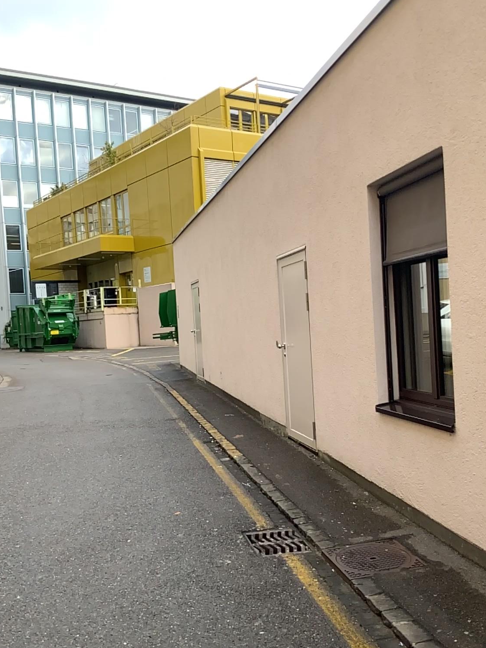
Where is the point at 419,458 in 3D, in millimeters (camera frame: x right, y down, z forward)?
(1206, 922, 4719)

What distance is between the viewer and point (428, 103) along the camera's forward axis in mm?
4301

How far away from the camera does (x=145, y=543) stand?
476 cm

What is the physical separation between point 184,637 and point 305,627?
0.60m

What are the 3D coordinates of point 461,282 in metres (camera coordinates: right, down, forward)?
(1.27, -0.24, 4.04)

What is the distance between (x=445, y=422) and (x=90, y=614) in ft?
7.75

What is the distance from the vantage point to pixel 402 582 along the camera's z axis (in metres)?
3.88

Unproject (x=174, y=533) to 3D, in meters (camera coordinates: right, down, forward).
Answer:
(-0.49, 1.51, 4.97)

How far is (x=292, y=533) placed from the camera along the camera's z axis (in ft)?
16.1

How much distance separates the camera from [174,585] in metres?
4.01

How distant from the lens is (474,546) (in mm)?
4126

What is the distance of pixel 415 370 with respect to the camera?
4.87 meters

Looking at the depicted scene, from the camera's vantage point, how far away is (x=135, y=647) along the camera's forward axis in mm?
3250

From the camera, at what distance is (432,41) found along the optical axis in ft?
13.9
